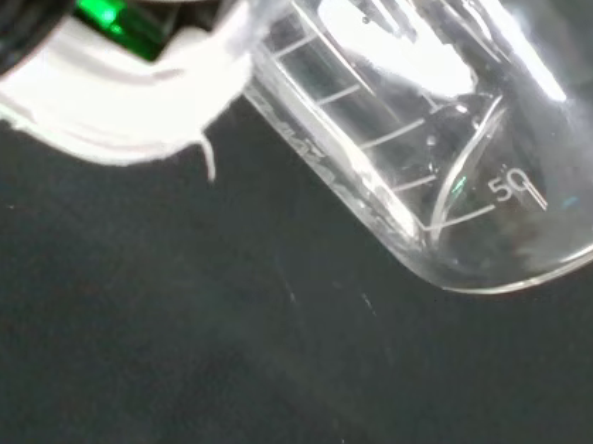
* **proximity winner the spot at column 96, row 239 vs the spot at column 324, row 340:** The spot at column 96, row 239.
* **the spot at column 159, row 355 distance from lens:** 26.8 centimeters.
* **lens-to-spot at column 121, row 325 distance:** 26.2 centimeters.
